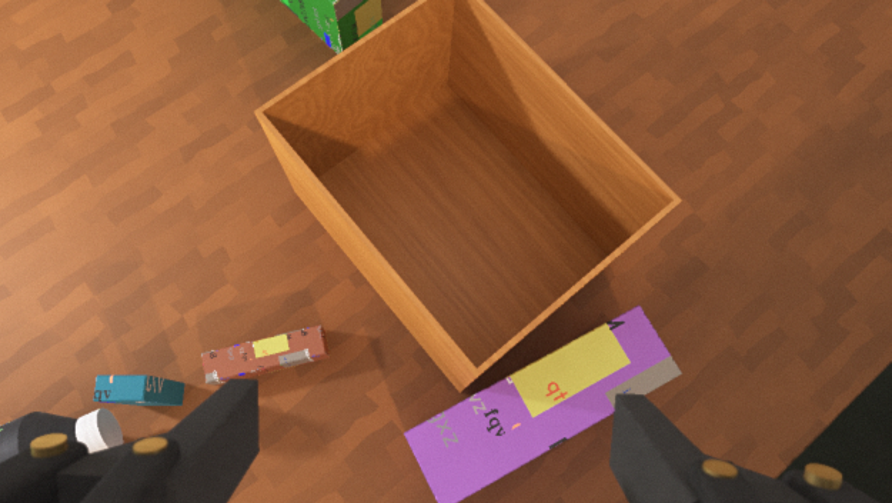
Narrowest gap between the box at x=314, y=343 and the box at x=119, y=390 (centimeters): 2.1 cm
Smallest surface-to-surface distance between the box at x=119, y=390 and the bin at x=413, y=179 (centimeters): 14.5 cm
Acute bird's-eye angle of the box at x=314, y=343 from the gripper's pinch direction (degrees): 16 degrees
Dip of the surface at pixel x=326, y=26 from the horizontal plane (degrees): 90 degrees
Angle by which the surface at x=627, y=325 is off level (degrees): 0 degrees
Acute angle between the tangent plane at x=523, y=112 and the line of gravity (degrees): 0 degrees
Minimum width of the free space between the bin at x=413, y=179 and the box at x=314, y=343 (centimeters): 4.7 cm
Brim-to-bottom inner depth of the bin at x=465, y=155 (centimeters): 11.9 cm
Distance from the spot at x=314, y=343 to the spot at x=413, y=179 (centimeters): 14.8 cm
